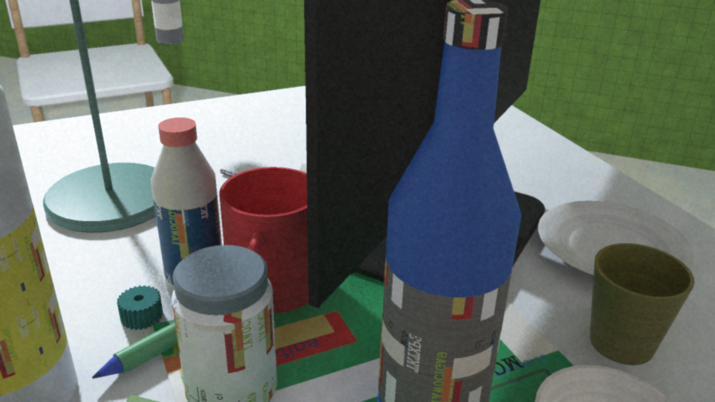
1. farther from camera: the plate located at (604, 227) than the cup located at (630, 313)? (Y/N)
Y
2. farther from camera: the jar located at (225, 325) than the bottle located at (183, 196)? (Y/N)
N
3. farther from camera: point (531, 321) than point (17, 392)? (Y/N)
Y
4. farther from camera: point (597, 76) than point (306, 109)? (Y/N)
Y
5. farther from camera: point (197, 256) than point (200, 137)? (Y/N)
N
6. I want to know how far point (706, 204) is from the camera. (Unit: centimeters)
That's 243.8 centimeters.
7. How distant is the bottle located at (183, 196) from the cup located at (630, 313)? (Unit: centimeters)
The distance is about 36.2 centimeters.
